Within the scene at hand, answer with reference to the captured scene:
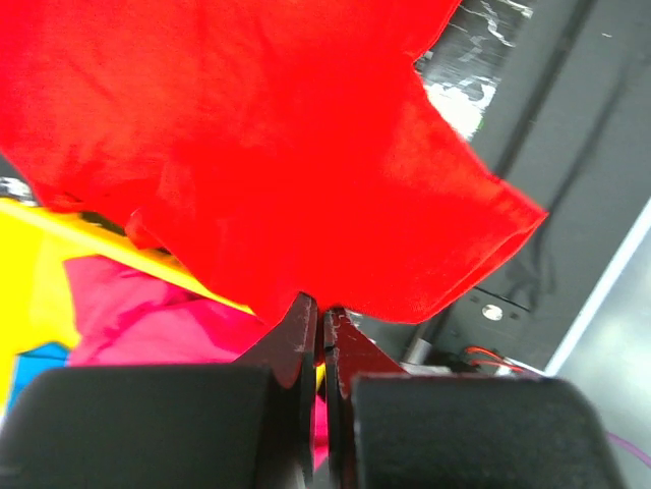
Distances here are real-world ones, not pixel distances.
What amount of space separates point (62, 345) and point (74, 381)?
54.8 cm

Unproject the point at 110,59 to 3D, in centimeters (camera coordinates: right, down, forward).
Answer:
(-21.6, -18.7, 39.0)

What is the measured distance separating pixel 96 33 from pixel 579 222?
1.622ft

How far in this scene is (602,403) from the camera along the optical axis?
39.0cm

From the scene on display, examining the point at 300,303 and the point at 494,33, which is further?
the point at 494,33

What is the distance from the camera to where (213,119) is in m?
0.382

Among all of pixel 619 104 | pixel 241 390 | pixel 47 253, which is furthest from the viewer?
pixel 47 253

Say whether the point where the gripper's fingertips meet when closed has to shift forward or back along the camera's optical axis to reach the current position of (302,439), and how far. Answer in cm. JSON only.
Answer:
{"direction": "back", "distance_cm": 9.3}

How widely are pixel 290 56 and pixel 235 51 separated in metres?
0.054

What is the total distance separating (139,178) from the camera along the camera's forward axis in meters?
0.404

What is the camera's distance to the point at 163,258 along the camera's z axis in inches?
15.07

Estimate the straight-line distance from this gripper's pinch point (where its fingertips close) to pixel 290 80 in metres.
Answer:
0.274

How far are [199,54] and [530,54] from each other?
0.297 meters

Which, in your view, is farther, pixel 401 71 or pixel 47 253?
pixel 47 253

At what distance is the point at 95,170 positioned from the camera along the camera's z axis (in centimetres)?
41.1

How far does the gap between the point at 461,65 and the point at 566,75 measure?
8.7cm

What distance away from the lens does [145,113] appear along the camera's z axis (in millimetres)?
393

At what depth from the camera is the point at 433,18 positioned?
0.333m

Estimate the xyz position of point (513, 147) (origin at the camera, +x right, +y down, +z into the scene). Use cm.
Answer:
(16.6, -9.0, 35.2)

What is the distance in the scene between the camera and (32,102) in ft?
1.344

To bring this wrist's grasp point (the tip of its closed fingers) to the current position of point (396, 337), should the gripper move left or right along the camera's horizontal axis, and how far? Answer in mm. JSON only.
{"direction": "right", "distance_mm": 73}

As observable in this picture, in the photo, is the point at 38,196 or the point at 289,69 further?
the point at 38,196

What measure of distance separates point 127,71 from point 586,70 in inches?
16.55

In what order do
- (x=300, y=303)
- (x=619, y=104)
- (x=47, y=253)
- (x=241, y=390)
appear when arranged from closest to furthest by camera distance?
(x=241, y=390), (x=300, y=303), (x=619, y=104), (x=47, y=253)

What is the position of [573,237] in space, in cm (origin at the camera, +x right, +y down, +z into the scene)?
(22.4, -0.9, 35.7)

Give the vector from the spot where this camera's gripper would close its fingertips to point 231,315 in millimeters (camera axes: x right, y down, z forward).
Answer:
(-92, 47, 242)

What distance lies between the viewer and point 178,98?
1.262 ft
